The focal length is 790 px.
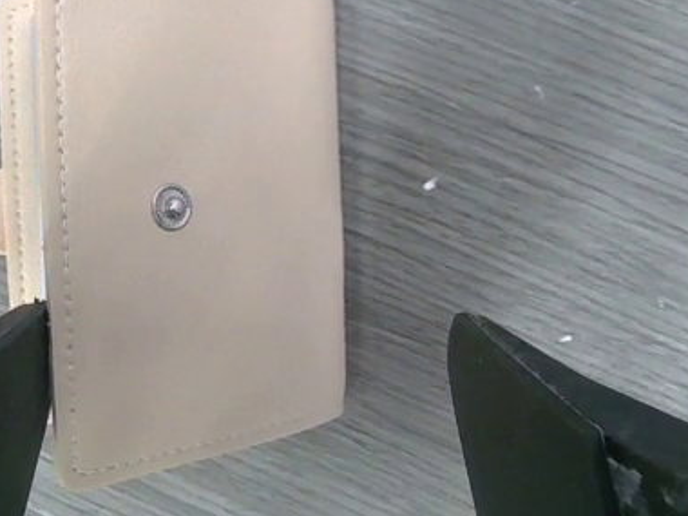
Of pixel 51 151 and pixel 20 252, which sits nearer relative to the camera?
pixel 51 151

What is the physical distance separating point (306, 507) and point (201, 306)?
2.87 inches

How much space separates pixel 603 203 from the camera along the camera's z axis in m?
0.191

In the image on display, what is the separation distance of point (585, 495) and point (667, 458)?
11 millimetres

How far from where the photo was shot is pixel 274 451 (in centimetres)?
20.2

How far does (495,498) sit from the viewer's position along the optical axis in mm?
124

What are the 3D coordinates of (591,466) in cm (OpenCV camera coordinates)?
(2.7, 2.3, 8.9)

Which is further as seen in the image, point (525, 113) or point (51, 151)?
point (525, 113)

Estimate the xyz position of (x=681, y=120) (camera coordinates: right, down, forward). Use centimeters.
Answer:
(7.7, -3.2, 18.8)

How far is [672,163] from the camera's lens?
0.621 feet

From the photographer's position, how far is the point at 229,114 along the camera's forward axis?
161 mm

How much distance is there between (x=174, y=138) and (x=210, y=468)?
9.4 centimetres

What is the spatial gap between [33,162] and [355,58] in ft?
0.263

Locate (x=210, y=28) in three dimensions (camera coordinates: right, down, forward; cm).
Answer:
(-2.7, -4.7, 15.6)

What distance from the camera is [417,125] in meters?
0.192

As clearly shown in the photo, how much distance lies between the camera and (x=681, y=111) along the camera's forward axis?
18.8cm

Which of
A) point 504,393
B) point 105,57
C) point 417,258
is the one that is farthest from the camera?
point 417,258

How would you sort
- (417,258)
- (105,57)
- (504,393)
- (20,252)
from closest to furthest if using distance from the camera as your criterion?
(504,393) < (105,57) < (20,252) < (417,258)

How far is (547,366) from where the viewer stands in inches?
4.58

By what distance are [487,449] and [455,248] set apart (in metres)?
0.074

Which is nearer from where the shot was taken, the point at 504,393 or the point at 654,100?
the point at 504,393

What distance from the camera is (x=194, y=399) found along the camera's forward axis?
15.8cm
